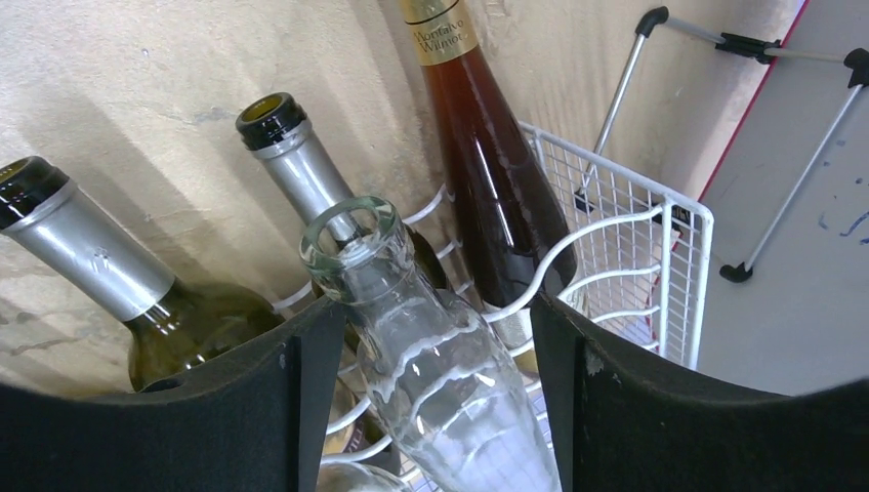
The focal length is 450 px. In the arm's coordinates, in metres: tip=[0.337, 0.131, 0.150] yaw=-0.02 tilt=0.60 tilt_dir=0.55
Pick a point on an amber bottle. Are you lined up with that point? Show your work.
Amber bottle: at (492, 174)
Where the gripper would land, going straight down: (438, 298)
Error right in the image ~ 0.079 m
Error up in the image ~ -0.002 m
Image right, in the arm's axes = (cos(yaw), sin(yaw)) = (cos(-0.02), sin(-0.02)) = (1.000, -0.020)
Image up, in the arm's axes = (-sin(yaw), cos(yaw)) = (0.020, 1.000)
Move = error right * image right + error up * image up = 0.079 * (1.000, -0.020) + (-0.002) * (0.020, 1.000) = (0.079, -0.004) m
New position = tip + move = (0.337, 0.131) + (0.079, -0.004) = (0.416, 0.127) m
Distance to move = sqrt(0.079**2 + (-0.004)**2) = 0.079 m
Lined up (within 0.02 m)? 0.079 >= 0.02, so no
